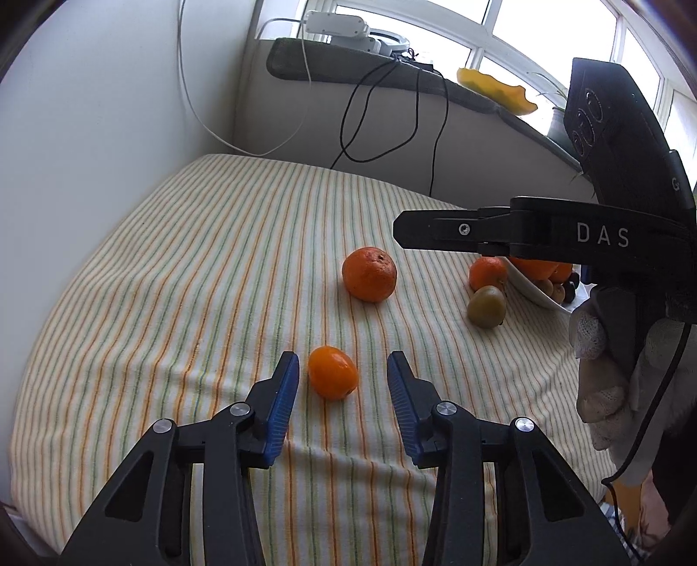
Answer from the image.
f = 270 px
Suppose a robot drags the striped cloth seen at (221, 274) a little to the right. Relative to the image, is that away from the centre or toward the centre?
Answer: Toward the centre
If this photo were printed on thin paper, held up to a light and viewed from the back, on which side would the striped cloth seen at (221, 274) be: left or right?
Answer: Right
